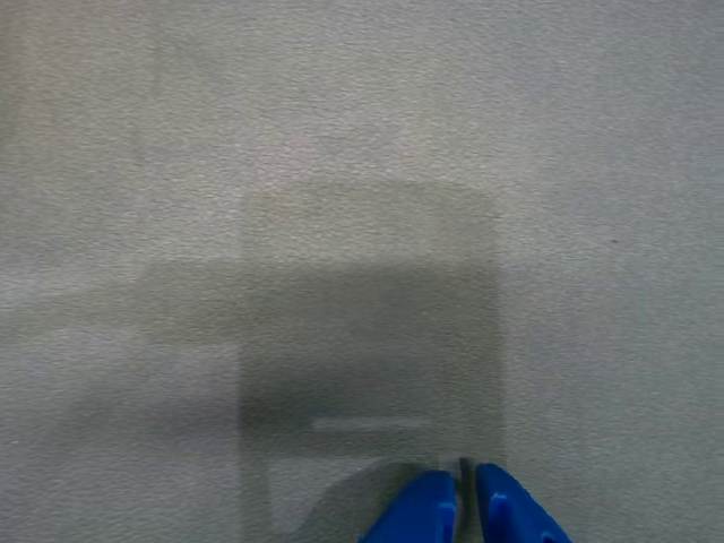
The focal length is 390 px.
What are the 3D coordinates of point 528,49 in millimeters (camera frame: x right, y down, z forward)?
(39, -53, 92)

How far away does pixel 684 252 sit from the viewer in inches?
3.66

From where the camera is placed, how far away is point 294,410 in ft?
0.29

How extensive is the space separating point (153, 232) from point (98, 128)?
0.087 feet

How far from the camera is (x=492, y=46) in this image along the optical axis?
92 mm

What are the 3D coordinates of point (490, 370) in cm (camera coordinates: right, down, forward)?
(3.0, 2.2, 9.1)

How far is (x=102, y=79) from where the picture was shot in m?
0.09

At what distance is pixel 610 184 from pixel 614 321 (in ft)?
0.10

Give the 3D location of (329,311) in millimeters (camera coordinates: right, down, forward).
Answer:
(-7, 8, 89)

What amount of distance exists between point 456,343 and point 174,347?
0.06 metres

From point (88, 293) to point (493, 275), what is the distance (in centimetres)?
9.1

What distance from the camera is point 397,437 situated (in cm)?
8.9

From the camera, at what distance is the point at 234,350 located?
0.09 metres

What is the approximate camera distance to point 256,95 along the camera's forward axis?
0.293ft

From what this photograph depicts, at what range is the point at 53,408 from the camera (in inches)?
3.39

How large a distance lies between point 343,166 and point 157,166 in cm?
4.2

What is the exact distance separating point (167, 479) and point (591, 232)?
0.11 meters

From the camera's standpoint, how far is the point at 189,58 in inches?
3.50
